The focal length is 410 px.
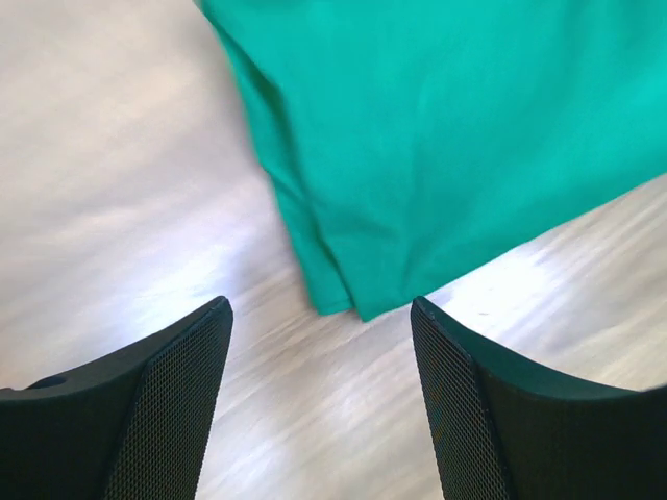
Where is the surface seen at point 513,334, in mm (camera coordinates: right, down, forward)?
(108, 49, 249)

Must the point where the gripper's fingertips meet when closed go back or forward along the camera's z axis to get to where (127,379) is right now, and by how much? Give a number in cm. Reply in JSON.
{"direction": "back", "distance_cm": 7.1}

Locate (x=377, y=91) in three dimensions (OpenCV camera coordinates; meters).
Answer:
(0.024, -0.093, 0.230)

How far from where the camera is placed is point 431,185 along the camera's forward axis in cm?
23.6

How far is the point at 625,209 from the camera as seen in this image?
255mm

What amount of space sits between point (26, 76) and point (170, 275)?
0.133 metres

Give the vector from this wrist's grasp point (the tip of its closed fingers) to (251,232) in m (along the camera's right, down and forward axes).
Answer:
(-0.042, -0.031, 0.084)

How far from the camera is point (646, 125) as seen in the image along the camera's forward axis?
249 millimetres

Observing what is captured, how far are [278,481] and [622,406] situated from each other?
0.773 feet

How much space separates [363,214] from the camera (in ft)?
0.762

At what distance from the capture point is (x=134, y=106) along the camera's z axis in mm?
226

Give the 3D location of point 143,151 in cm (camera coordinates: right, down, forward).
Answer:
(-10.8, -5.8, 22.7)

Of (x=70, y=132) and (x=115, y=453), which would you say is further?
(x=70, y=132)

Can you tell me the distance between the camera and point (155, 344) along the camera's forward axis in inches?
3.86

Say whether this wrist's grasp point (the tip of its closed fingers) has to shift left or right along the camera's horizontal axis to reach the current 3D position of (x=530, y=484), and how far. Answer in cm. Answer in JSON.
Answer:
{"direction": "right", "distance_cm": 3.7}

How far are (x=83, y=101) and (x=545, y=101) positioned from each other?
265mm

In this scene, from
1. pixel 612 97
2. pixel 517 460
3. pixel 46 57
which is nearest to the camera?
pixel 517 460

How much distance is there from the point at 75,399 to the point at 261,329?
0.567 ft

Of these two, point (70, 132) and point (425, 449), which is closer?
point (70, 132)

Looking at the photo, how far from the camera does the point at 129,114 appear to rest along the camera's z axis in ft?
0.741

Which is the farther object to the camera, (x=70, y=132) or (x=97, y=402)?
(x=70, y=132)

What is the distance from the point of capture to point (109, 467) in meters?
0.072

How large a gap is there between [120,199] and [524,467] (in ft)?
0.757

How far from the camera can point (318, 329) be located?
0.779 feet

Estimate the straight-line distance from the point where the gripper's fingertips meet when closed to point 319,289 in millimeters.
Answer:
84

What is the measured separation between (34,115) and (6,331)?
0.120 meters

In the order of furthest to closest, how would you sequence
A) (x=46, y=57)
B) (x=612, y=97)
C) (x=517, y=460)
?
(x=612, y=97), (x=46, y=57), (x=517, y=460)
